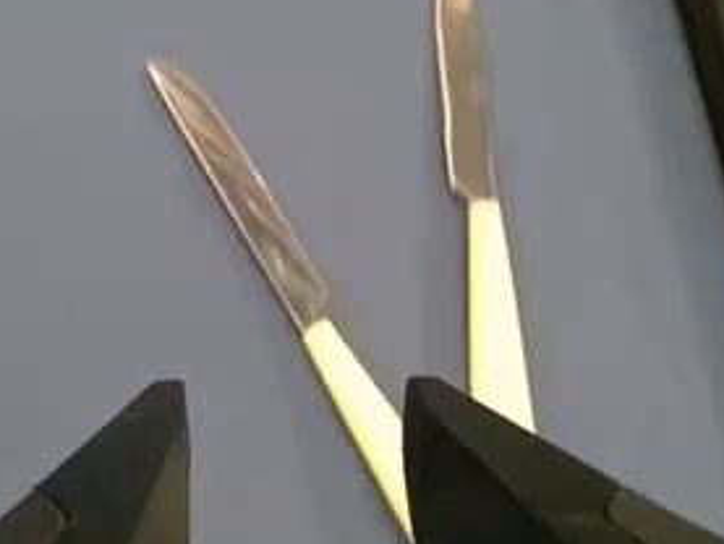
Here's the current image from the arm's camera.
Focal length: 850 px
Query: From the camera, how far is the point at <223, 239>? Measure in millimetres.
Result: 295 millimeters.
Query: How far is it from the point at <401, 385> over to the point at <244, 255>? Measure in millimetres.
Result: 71 millimeters.
Query: How far back from the lens is the point at <45, 207>? Measure in millimetres.
Result: 277 millimeters.
